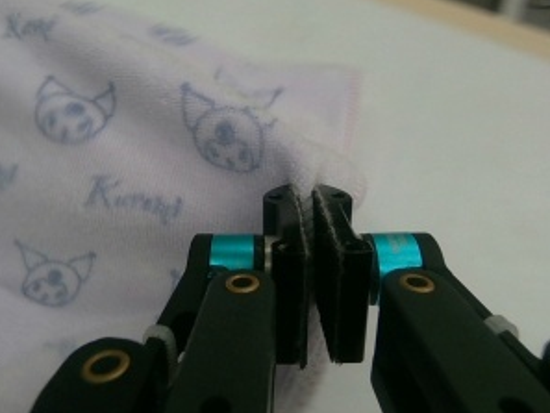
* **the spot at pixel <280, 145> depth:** 108 millimeters
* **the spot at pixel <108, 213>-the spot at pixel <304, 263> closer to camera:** the spot at pixel <304, 263>
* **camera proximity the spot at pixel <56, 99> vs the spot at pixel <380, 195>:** the spot at pixel <56, 99>
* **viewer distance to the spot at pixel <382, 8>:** 264 millimeters
